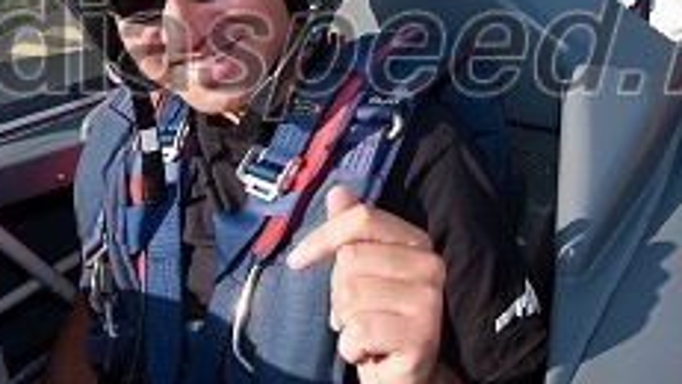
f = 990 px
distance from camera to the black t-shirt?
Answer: The camera is 0.721 m from the black t-shirt.
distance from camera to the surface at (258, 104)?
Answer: The camera is 0.836 m from the surface at (258, 104).
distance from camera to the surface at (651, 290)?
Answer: The camera is 0.787 m from the surface at (651, 290).
